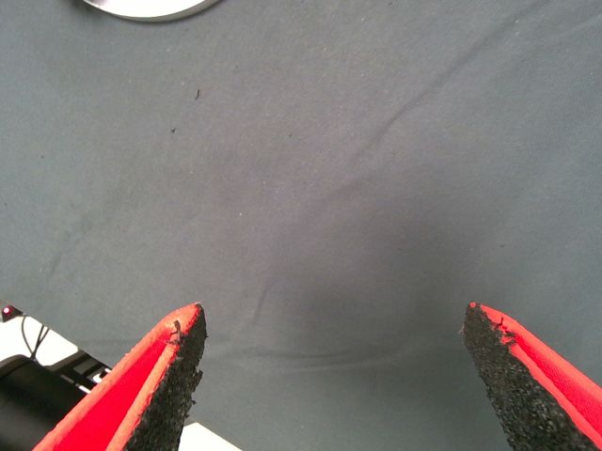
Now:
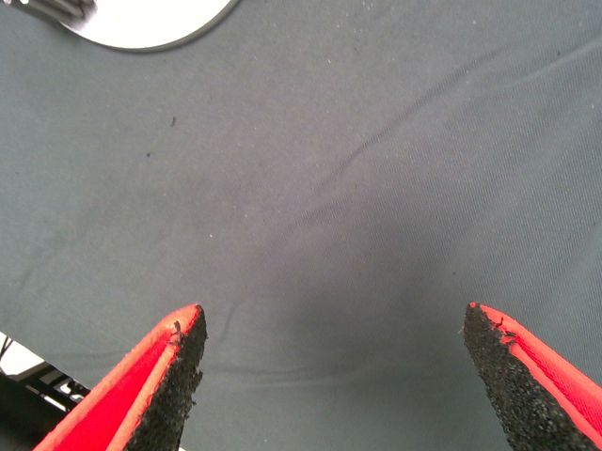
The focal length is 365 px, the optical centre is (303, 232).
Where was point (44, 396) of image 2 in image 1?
[79, 386]
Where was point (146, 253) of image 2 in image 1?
[174, 234]
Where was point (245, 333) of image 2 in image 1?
[278, 315]
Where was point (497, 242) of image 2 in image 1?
[550, 211]
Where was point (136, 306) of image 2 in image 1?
[166, 290]
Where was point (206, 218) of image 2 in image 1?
[235, 195]
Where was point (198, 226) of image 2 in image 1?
[227, 204]
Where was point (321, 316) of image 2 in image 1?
[358, 295]
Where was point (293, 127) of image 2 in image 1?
[324, 93]
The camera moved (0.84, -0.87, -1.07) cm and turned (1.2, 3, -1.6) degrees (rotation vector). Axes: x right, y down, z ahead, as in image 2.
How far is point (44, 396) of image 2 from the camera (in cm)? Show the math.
Match in image 1: (79, 386)
Lens distortion: small
Without the rotation = (79, 386) rotated by (-1.2, -3, 1.6) degrees = (45, 394)
Disparity in y = 394 - 396 = -2 px, too small to triangulate
Estimated depth: about 55.4 cm
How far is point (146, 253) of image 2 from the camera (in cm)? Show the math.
Match in image 1: (174, 234)
Lens distortion: small
Without the rotation = (174, 234) rotated by (-1.2, -3, 1.6) degrees = (152, 238)
Disparity in y = 238 - 253 = -15 px
Pixels from centre = 238 - 232 = 6 px
Depth = (focal length * move down - pixels from centre * move ahead) / disparity = (365 * (-0.87) - 6 * (-1.07)) / (-15) = (-317.55 - (-6.42)) / (-15) = -311.13 / (-15) = 20.7 cm
